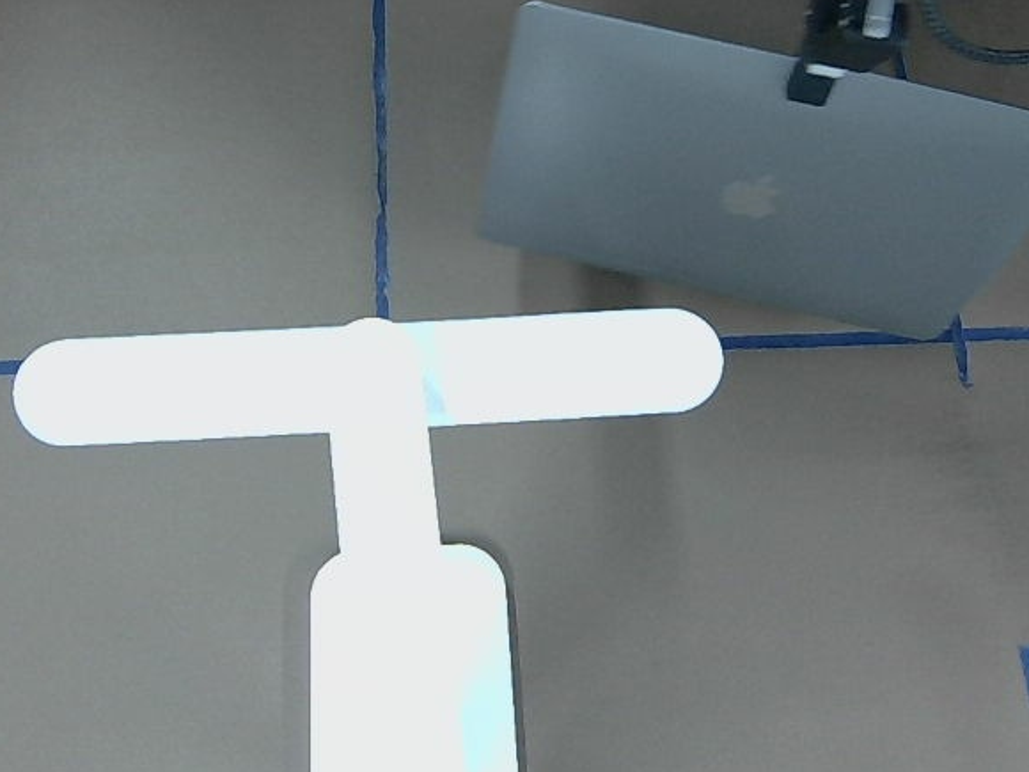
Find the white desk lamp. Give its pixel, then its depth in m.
(412, 717), 0.425 m
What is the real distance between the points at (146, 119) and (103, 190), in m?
0.063
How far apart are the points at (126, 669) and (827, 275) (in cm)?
49.0
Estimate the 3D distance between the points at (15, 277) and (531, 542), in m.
0.396
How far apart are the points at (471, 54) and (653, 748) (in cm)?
49.3
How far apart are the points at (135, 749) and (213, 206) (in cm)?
35.6
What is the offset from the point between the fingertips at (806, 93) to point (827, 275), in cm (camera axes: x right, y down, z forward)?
4.2, 10.1, 10.4
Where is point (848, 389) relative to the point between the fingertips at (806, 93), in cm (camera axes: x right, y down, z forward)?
8.5, 18.5, 20.2
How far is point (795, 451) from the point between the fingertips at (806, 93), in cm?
28.8
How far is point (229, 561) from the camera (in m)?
0.777
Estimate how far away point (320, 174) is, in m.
0.886
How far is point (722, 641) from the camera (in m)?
0.769
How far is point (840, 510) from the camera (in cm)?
80.7
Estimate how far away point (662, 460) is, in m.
0.814
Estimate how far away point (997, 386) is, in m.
0.846
